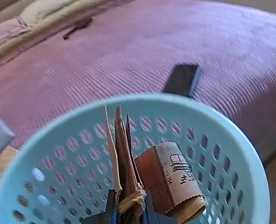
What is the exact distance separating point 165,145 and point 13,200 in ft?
0.623

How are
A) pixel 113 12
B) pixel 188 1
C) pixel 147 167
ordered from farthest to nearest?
pixel 113 12
pixel 188 1
pixel 147 167

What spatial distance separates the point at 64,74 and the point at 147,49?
1.069ft

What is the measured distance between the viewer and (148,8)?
1351mm

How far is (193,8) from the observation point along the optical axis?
1.161 metres

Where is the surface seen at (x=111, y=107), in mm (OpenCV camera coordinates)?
(-33, -6, 292)

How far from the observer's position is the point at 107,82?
2.332ft

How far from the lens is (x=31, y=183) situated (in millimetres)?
255

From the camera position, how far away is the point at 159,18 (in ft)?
3.647

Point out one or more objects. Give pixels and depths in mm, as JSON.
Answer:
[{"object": "shared basket", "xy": [224, 138], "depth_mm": 216}]

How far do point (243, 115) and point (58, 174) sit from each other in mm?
457

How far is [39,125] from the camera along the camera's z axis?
0.636 meters

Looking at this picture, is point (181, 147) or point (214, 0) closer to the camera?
point (181, 147)

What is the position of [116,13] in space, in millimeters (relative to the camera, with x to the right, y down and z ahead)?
(-135, -651, 1442)

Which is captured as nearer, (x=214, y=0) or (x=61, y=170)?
(x=61, y=170)

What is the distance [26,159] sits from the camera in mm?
257

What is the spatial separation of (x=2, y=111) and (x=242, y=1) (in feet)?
6.131

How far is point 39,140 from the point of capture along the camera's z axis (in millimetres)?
273
